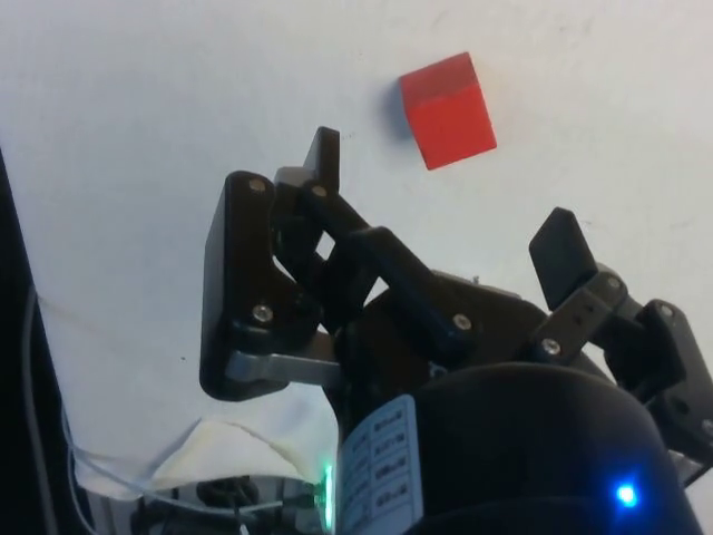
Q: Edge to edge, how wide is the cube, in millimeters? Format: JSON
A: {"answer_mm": 49}
